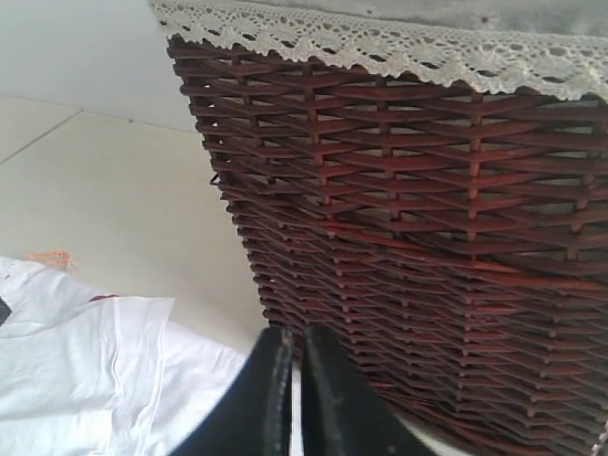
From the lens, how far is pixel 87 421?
488 millimetres

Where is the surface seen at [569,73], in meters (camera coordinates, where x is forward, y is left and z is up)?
(0.202, -0.097, 0.057)

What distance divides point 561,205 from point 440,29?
98 millimetres

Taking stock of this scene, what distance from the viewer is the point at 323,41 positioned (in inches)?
9.86

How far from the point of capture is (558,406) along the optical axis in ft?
1.13

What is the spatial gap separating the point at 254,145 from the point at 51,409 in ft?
1.12

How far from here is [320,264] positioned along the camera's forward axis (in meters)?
0.37

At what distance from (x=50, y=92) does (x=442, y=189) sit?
931mm

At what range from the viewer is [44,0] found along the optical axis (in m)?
0.82

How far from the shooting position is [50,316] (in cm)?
59.5

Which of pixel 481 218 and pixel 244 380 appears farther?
pixel 481 218

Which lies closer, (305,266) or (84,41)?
(305,266)

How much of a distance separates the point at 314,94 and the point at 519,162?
105 mm

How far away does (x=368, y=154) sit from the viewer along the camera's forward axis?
28.7 centimetres

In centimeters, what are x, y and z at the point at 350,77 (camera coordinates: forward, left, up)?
(25.9, -2.2, 7.2)

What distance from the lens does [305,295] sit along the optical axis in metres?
0.41

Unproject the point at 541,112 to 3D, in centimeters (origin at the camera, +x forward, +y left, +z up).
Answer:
(22.1, -9.5, 4.7)

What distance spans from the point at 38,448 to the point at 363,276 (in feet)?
1.09

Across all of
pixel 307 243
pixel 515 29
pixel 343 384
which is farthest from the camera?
pixel 307 243

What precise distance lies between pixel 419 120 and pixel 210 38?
0.404 ft

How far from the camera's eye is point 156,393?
498 millimetres

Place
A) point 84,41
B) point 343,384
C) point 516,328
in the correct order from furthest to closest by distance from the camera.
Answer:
point 84,41
point 516,328
point 343,384
